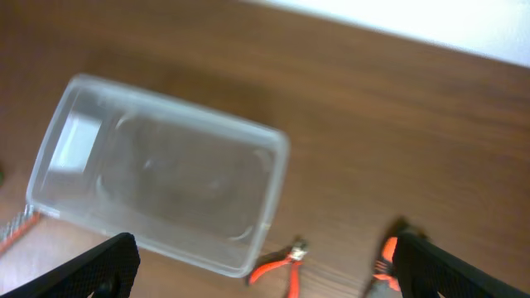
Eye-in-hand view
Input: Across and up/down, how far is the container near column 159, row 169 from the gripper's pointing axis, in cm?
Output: 17.6 left, 14.9 down
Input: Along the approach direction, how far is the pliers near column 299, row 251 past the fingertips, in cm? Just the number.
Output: 23.7
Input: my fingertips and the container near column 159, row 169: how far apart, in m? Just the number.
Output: 0.396
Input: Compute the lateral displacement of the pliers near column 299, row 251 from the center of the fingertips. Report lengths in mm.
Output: 55 right
